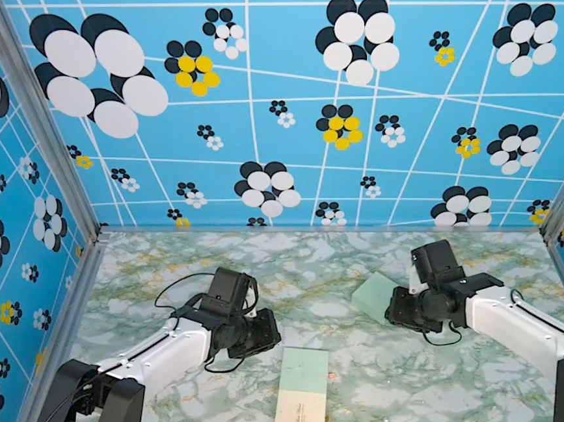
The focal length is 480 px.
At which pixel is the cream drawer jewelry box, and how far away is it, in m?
(300, 419), 0.881 m
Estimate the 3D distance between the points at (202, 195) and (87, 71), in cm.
37.3
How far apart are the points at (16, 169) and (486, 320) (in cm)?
90.5
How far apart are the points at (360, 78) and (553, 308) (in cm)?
66.1
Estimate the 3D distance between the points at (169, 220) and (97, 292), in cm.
26.0
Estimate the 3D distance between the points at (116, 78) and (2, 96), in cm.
21.0
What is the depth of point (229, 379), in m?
0.97
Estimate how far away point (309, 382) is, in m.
0.93
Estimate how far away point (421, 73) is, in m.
0.96
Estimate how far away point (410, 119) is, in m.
1.03
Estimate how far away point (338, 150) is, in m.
1.09
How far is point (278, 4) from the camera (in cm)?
86.3
